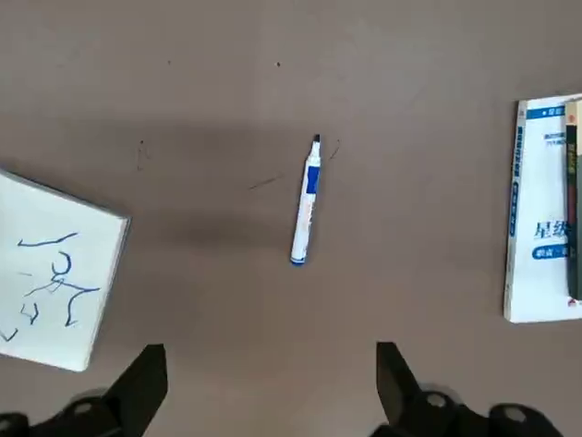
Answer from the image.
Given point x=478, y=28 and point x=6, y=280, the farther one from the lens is point x=6, y=280.
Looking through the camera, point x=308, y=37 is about 0.328 m away.
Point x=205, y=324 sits 0.417 m from the camera.
